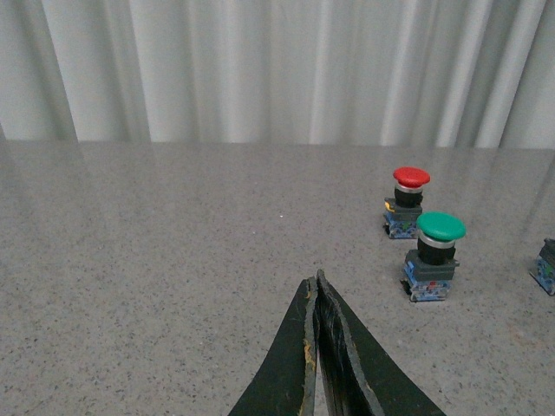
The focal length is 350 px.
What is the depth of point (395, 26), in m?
0.60
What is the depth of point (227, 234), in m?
0.40
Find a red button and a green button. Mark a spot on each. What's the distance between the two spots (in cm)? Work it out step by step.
Red button: pixel (409, 177), depth ≈ 36.2 cm
Green button: pixel (440, 225), depth ≈ 27.7 cm
Offset across the image ≈ 4.8 cm
Depth offset = 36.2 - 27.7 = 8.5 cm
Distance = √(offset across the image² + depth offset²) = √(4.8² + 8.5²) = 9.8 cm
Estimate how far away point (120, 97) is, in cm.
67.3
